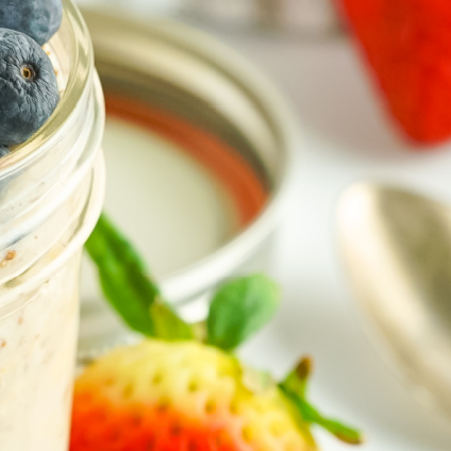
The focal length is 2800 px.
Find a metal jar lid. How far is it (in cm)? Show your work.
Pixel: (204, 137)
Opposite edges: (184, 24), (197, 318)
Size in pixels = √((197 - 184)² + (318 - 24)²) = 294 px
Physical size ≈ 4.8 cm
Distance = focal length × physical size / size in pixels = 2800 × 4.8 / 294 = 45.7 cm
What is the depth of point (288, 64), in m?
0.51
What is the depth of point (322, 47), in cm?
51.0
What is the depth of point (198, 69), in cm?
46.7
